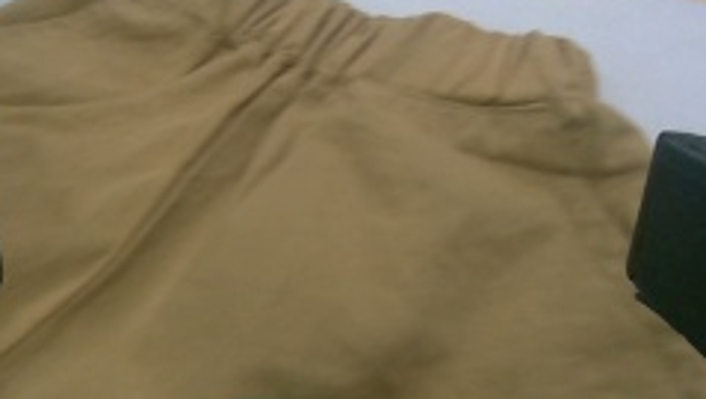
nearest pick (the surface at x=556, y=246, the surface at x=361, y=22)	the surface at x=556, y=246
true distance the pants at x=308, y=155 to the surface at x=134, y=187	54 millimetres
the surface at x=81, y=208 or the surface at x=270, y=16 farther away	the surface at x=270, y=16
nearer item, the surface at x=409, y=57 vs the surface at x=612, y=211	the surface at x=612, y=211
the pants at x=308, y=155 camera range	195 millimetres
